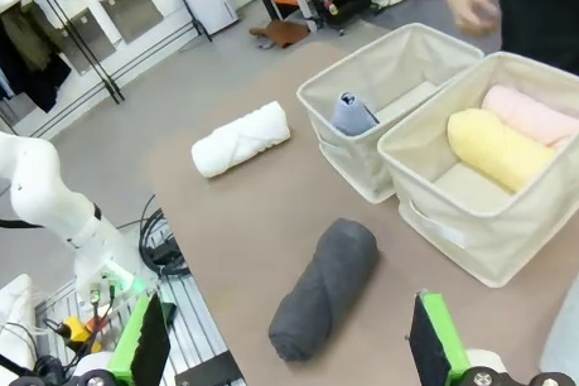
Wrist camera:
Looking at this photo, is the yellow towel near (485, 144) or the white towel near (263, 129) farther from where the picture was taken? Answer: The white towel is the more distant one.
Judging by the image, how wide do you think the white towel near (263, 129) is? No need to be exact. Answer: About 8 cm, judging by the image.
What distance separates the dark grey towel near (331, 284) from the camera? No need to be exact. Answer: The dark grey towel near (331, 284) sits about 58 cm away.
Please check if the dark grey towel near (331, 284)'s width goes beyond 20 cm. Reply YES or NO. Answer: NO
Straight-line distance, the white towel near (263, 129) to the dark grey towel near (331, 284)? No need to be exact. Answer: About 43 cm, straight-line.
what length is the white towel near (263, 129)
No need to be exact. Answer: Probably 21 cm.
